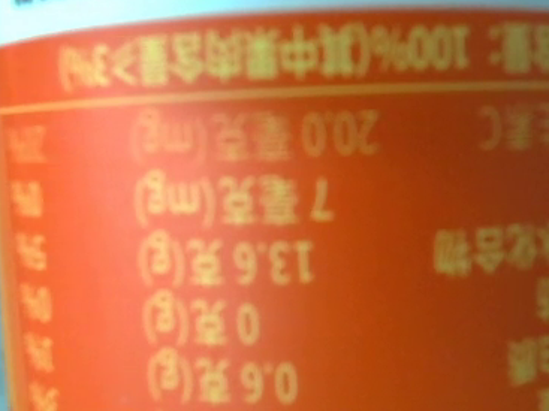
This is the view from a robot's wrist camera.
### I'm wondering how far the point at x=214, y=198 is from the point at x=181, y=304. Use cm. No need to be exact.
1

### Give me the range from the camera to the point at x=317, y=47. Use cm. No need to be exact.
4

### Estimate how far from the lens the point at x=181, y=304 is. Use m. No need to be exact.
0.05

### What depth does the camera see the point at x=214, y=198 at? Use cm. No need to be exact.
4

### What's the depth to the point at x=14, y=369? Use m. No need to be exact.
0.06

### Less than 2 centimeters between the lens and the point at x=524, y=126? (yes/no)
No.

